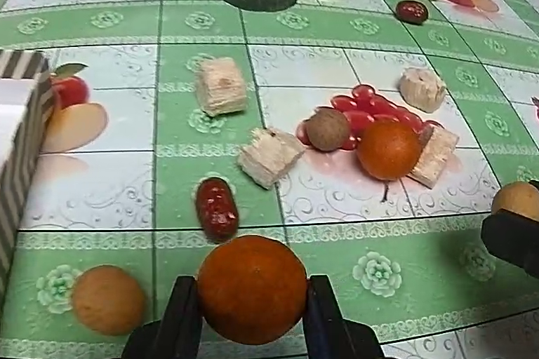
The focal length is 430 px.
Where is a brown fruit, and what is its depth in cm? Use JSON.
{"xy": [329, 130], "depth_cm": 21.2}
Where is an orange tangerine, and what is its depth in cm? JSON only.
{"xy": [252, 288], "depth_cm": 10.7}
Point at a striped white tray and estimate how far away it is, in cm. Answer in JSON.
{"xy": [5, 221], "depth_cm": 15.2}
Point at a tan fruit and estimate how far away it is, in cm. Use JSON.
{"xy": [109, 301], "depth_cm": 13.8}
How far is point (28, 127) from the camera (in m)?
0.176
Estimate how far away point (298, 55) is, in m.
0.275
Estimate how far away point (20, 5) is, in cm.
29.1
